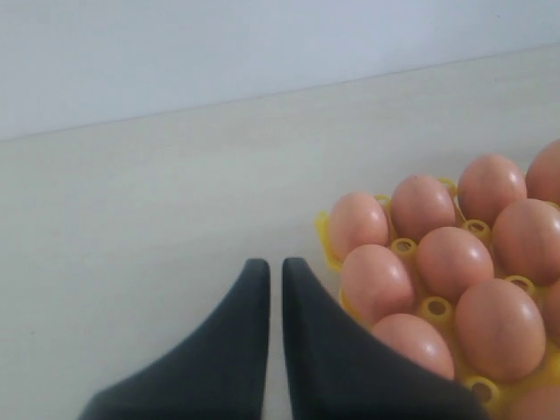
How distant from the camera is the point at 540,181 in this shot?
331 mm

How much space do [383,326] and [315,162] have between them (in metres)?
0.25

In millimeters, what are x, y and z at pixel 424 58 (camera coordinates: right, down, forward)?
(196, -206, 591)

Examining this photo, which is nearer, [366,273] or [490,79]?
[366,273]

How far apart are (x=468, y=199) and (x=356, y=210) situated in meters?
0.09

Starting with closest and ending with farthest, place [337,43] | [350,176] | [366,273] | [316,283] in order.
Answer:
[316,283]
[366,273]
[350,176]
[337,43]

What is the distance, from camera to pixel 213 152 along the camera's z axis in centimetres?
51.8

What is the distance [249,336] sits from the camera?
0.08 m

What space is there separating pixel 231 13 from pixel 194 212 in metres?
0.25

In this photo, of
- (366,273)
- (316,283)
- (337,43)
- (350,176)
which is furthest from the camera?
(337,43)

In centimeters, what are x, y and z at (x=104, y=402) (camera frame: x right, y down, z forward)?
(-2.1, 2.3, 5.4)

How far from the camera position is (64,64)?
0.54 metres

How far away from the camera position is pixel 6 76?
543mm

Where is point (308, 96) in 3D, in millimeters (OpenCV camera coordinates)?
(39, -154, 589)

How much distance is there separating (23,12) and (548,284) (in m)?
0.57

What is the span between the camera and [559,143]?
33.4 centimetres

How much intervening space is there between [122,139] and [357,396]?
572 mm

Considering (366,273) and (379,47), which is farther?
(379,47)

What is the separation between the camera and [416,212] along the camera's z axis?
0.33 meters

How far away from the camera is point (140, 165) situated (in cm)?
52.2

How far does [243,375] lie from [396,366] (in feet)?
0.07

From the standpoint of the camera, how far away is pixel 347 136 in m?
0.51

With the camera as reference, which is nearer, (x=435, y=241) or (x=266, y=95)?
(x=435, y=241)
